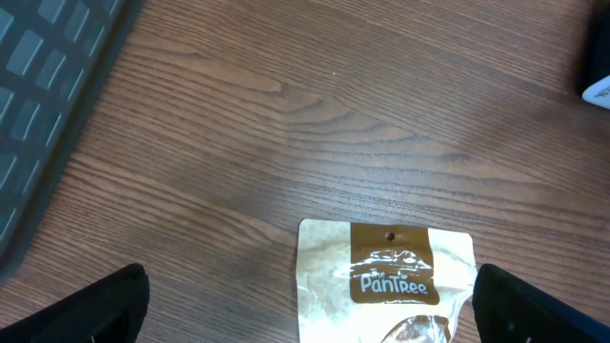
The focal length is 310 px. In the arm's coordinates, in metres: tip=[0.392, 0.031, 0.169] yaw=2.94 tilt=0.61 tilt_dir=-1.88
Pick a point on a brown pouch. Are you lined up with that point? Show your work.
Brown pouch: at (386, 275)
Where the gripper would land, going straight down: (289, 240)
Offset right in the picture ~ 0.077 m
Offset up in the picture ~ -0.026 m
Picture right, in the arm's axes = (cos(yaw), sin(yaw)) = (cos(2.94), sin(2.94)) = (-0.980, 0.200)
Picture up, in the arm's axes = (-sin(yaw), cos(yaw)) = (-0.200, -0.980)
Move = offset right * picture right + offset up * picture up = 0.077 * (-0.980, 0.200) + (-0.026) * (-0.200, -0.980) = (-0.070, 0.041) m
Target = tip + move = (0.392, 0.031) + (-0.070, 0.041) = (0.322, 0.072) m
Distance to move = sqrt((-0.070)**2 + 0.041**2) = 0.081 m
Lined up (within 0.02 m)? 0.081 >= 0.02, so no
